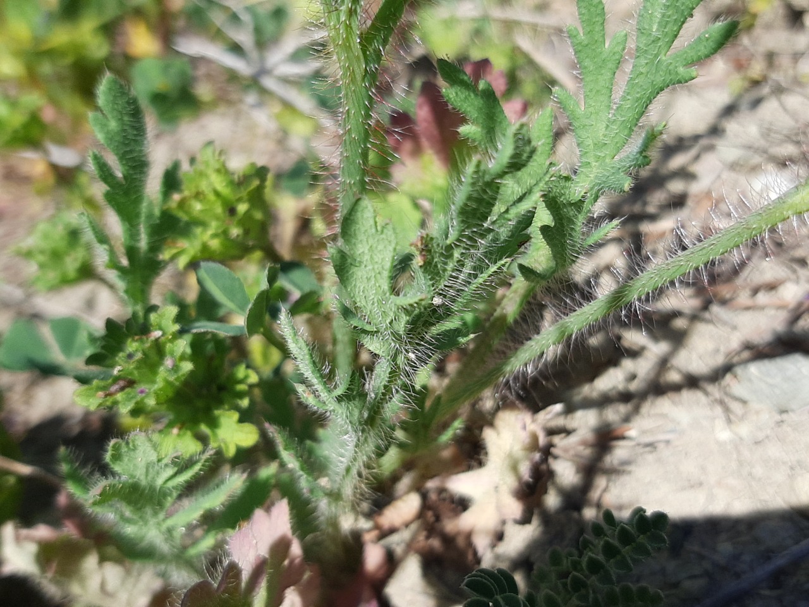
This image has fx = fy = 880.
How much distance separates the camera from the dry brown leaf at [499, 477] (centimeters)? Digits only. 16.5
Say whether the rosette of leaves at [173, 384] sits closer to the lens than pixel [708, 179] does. yes
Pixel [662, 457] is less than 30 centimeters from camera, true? yes
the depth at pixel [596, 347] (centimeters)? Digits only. 17.3
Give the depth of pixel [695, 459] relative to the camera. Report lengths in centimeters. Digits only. 15.1
